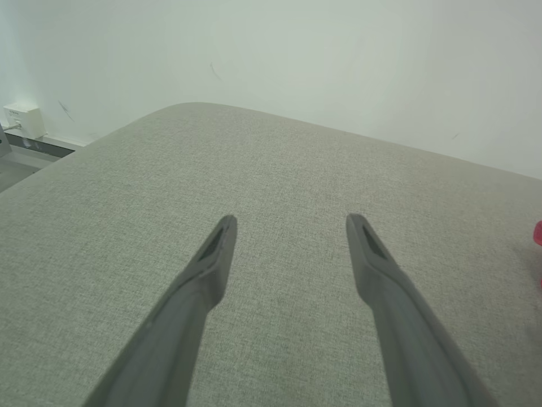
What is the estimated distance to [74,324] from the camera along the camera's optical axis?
6.88 inches

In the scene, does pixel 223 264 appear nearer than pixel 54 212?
Yes

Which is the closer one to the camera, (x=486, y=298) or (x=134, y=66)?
(x=486, y=298)

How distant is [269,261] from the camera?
0.707 feet

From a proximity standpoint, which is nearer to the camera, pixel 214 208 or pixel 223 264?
pixel 223 264

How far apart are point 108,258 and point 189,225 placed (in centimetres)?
6.5

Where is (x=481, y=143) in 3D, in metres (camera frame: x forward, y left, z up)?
(0.585, -0.479, 0.137)

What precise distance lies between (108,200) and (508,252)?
0.384m

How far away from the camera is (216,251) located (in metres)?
0.088

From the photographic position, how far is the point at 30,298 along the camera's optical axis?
7.26 inches

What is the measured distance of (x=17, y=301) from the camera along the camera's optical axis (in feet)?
0.597

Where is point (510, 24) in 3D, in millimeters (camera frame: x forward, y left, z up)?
(467, -444, 335)

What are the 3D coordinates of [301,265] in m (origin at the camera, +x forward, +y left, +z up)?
(0.215, -0.025, -0.049)

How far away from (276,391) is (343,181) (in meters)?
0.218

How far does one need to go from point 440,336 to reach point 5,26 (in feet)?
3.485

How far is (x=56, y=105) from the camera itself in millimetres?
789

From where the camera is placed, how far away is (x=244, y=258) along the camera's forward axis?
21.6 cm

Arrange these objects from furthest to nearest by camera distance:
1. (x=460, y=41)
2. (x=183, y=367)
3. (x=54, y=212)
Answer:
(x=460, y=41) > (x=54, y=212) > (x=183, y=367)

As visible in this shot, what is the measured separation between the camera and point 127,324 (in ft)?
0.580

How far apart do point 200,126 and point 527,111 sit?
658 mm

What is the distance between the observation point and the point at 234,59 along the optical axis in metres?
0.621

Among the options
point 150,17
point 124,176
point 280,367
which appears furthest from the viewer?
point 150,17

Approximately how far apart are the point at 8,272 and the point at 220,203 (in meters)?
0.164
